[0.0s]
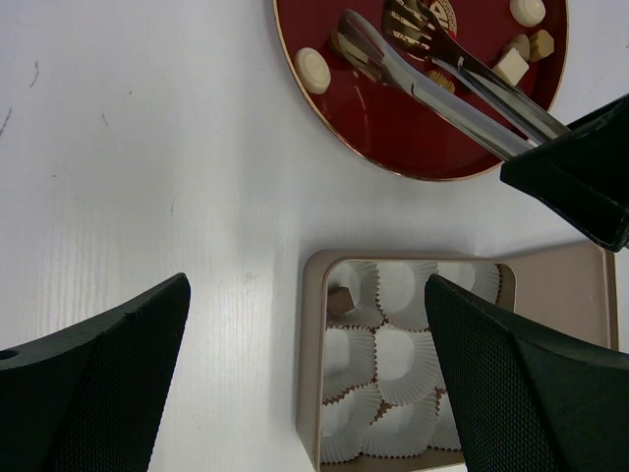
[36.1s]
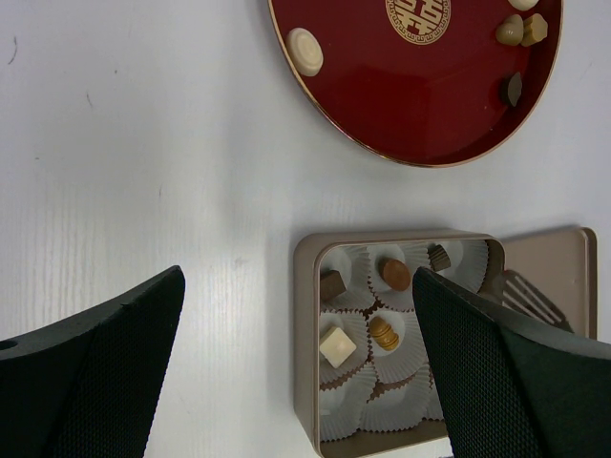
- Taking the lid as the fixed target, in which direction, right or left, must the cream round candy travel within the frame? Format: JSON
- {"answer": "right"}
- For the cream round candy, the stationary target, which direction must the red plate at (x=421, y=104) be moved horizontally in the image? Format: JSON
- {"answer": "left"}
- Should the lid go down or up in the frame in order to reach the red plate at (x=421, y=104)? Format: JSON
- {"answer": "up"}
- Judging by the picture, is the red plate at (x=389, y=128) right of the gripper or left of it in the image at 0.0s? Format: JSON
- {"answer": "right"}
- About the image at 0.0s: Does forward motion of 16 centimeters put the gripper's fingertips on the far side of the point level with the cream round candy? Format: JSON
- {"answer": false}
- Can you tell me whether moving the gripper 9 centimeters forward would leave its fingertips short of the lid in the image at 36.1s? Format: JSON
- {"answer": true}
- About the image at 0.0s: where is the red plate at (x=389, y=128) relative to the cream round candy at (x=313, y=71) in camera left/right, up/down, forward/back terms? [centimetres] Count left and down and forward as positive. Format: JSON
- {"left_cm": -7.0, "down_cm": 3.7, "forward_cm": 3.6}
